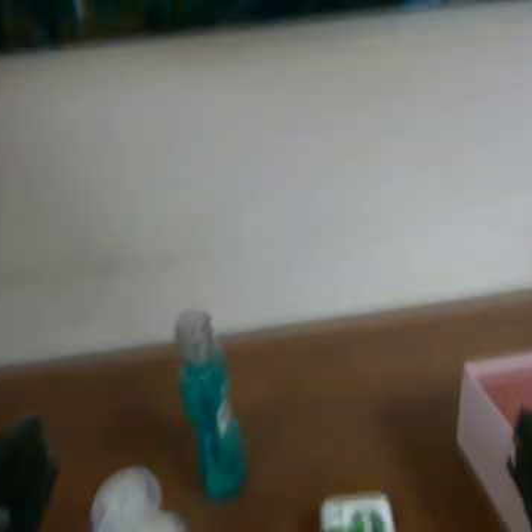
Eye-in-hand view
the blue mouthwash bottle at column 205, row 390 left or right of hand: left
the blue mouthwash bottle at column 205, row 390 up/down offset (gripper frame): down by 19.2 centimeters
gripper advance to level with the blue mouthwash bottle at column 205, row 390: 23.9 centimeters
